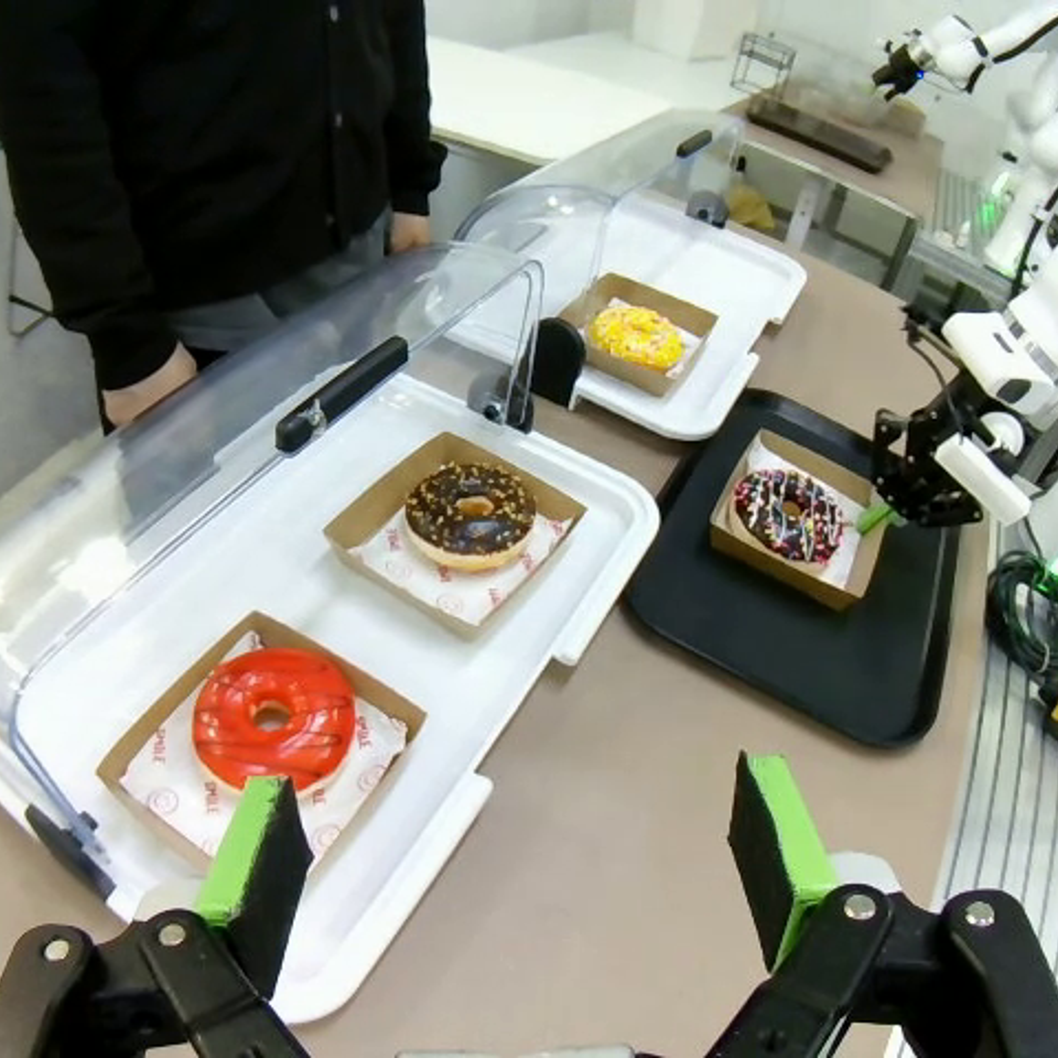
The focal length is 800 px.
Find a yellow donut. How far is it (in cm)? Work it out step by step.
Location: (638, 336)
Edges: (590, 322), (684, 348)
Size in the image = √((684 − 590)² + (348 − 322)²) = 98 px
Actual size ≈ 9.3 cm
Distance = focal length × actual size ÷ size in the image = 800 × 9.3 ÷ 98 = 75.9 cm
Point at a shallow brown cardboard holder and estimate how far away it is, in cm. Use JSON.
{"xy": [373, 508], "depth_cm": 55.9}
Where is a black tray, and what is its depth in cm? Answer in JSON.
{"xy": [865, 671], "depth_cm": 54.2}
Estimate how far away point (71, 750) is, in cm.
43.1
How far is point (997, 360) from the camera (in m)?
0.450
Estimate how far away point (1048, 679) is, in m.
0.717
